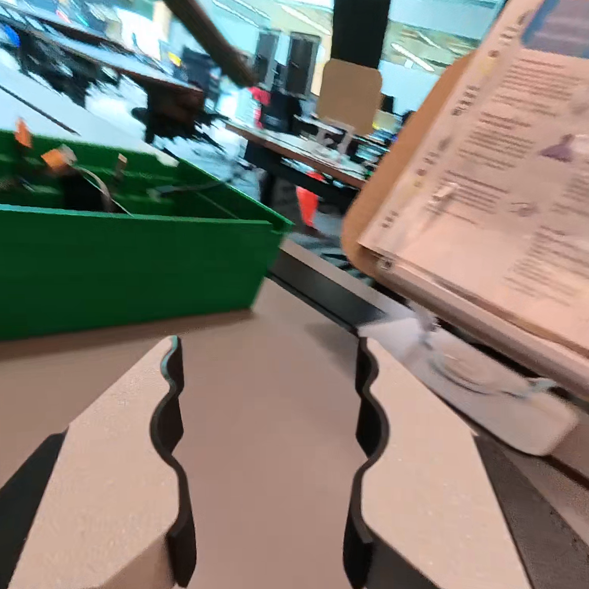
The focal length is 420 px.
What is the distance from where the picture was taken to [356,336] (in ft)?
1.688

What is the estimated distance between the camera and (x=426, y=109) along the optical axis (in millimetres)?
464

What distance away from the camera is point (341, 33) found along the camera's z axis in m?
1.976

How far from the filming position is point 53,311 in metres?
0.311

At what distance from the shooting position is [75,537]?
0.197 ft

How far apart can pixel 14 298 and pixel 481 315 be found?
1.159 ft

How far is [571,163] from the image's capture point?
1.285ft

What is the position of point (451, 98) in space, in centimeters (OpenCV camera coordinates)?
(14.5, -17.5, 45.5)

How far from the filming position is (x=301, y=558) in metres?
0.211

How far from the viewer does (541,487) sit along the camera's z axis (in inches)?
13.60

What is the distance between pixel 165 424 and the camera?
93 millimetres

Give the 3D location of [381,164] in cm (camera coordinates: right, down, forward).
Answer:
(8.5, -12.2, 46.4)

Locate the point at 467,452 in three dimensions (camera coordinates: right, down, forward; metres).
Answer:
(0.035, 0.033, 0.083)
